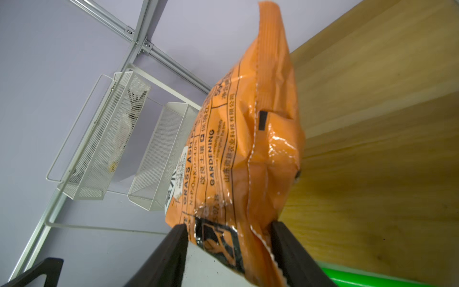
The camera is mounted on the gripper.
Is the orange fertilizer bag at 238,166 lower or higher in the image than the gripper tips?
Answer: Higher
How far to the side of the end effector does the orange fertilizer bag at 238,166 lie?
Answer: Right 0.005 m
